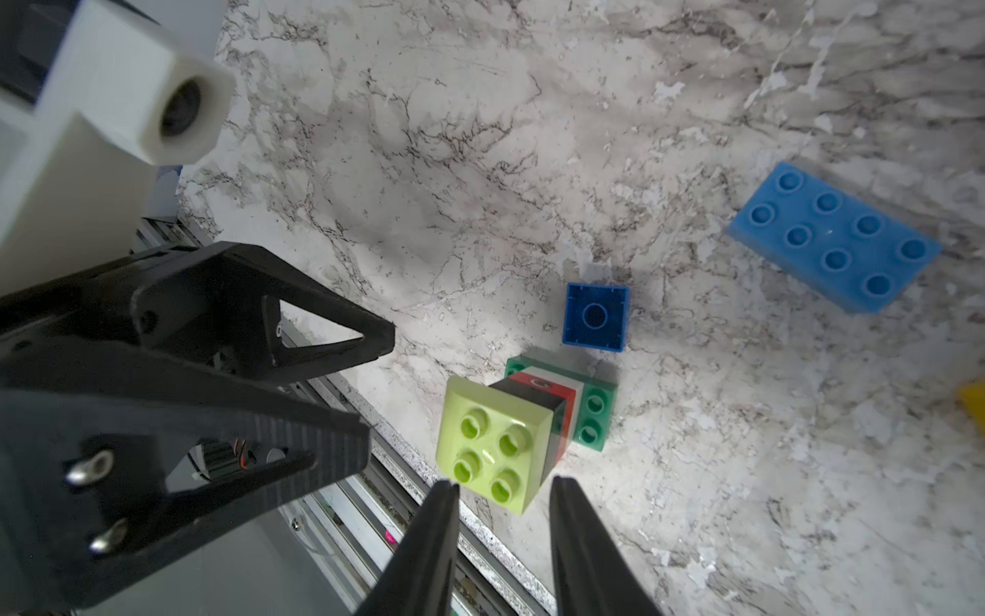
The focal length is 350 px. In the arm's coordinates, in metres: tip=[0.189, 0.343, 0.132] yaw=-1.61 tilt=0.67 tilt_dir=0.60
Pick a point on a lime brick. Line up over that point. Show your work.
Lime brick: pixel (496, 443)
Where the gripper would land: (534, 462)
Gap right in the image ≈ -0.012 m
Gap up in the image ≈ 0.007 m
Image right, in the arm's axes = (cos(yaw), sin(yaw)) = (cos(-1.61), sin(-1.61)) = (-0.039, -0.999)
Image up, in the arm's axes = (-sin(yaw), cos(yaw)) = (0.999, -0.039)
Move = gap right × image right + gap up × image up = -0.012 × (-0.039, -0.999) + 0.007 × (0.999, -0.039) = (0.007, 0.012) m
New position = tip + move = (0.189, 0.343) + (0.007, 0.012) = (0.196, 0.355) m
Distance to move = √(0.007² + 0.012²) = 0.014 m
Lined up to begin with (within 0.02 m)? 0.014 < 0.02, so yes
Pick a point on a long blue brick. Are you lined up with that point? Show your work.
Long blue brick: pixel (833, 237)
Where the gripper would land: (534, 462)
Gap right in the image ≈ 0.109 m
Gap up in the image ≈ 0.082 m
Image right, in the arm's axes = (cos(yaw), sin(yaw)) = (cos(-1.61), sin(-1.61)) = (-0.039, -0.999)
Image up, in the arm's axes = (-sin(yaw), cos(yaw)) = (0.999, -0.039)
Move = gap right × image right + gap up × image up = 0.109 × (-0.039, -0.999) + 0.082 × (0.999, -0.039) = (0.078, -0.112) m
New position = tip + move = (0.189, 0.343) + (0.078, -0.112) = (0.267, 0.231) m
Distance to move = √(0.078² + (-0.112)²) = 0.136 m
Lined up (within 0.02 m)? 0.136 ≥ 0.02, so no
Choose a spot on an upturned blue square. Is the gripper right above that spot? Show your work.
Upturned blue square: pixel (597, 317)
Where the gripper would land: (534, 462)
Gap right in the image ≈ 0.011 m
Gap up in the image ≈ 0.051 m
Image right, in the arm's axes = (cos(yaw), sin(yaw)) = (cos(-1.61), sin(-1.61)) = (-0.039, -0.999)
Image up, in the arm's axes = (-sin(yaw), cos(yaw)) = (0.999, -0.039)
Move = gap right × image right + gap up × image up = 0.011 × (-0.039, -0.999) + 0.051 × (0.999, -0.039) = (0.051, -0.013) m
New position = tip + move = (0.189, 0.343) + (0.051, -0.013) = (0.240, 0.330) m
Distance to move = √(0.051² + (-0.013)²) = 0.053 m
Lined up (within 0.02 m)? 0.053 ≥ 0.02, so no
